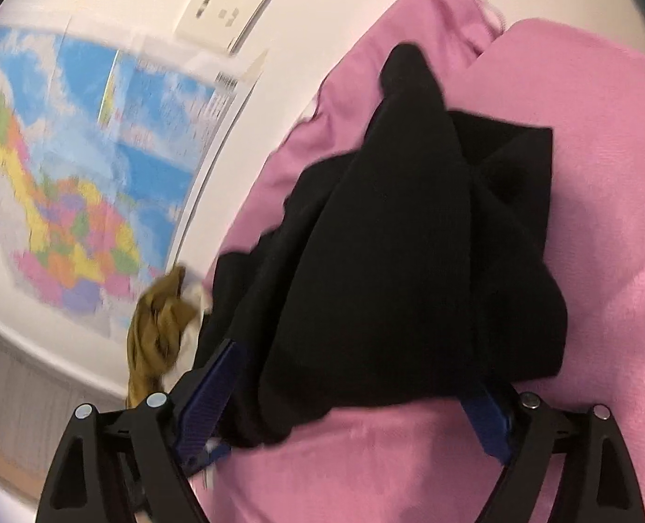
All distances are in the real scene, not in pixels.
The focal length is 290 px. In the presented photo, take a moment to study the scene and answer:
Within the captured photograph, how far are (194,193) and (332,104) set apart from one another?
0.25 metres

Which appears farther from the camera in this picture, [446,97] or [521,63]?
[446,97]

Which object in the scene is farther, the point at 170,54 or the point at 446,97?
the point at 170,54

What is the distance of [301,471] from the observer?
6.72 inches

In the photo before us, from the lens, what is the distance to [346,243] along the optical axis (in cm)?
10.8

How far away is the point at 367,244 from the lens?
10.3 centimetres

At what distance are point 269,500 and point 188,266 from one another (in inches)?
17.75

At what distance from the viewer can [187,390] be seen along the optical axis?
3.10 inches

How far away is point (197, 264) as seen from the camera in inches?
20.66

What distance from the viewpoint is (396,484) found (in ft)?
0.35

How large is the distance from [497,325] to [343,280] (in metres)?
0.06

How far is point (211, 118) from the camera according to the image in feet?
1.06

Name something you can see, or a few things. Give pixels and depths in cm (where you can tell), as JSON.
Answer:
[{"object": "map", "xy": [82, 177]}, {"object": "black garment", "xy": [409, 247], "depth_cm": 9.7}, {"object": "mustard garment", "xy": [161, 331], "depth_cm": 42.6}]

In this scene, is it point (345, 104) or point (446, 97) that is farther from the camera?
point (345, 104)

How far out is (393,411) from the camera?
135 millimetres

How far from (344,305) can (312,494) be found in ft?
0.50

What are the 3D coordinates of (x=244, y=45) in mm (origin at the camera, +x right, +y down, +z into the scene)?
(-95, -251, 257)

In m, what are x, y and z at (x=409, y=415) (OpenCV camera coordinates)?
(0.042, 0.077, 0.124)
